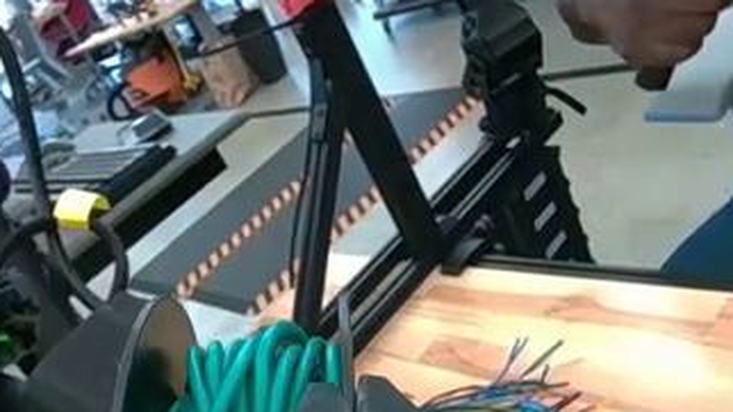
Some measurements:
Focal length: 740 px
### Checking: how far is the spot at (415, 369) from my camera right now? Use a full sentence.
Measured from the camera, the spot at (415, 369) is 0.68 meters away.

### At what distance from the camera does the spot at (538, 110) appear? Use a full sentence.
From where the picture was taken, the spot at (538, 110) is about 0.93 meters away.

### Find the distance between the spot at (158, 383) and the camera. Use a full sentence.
The distance between the camera and the spot at (158, 383) comes out to 0.12 meters.

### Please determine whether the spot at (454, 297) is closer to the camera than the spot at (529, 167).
Yep.

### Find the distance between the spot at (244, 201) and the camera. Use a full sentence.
The spot at (244, 201) is at a depth of 3.06 meters.

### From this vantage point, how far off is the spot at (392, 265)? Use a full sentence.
From the viewpoint of this photo, the spot at (392, 265) is 0.82 meters away.

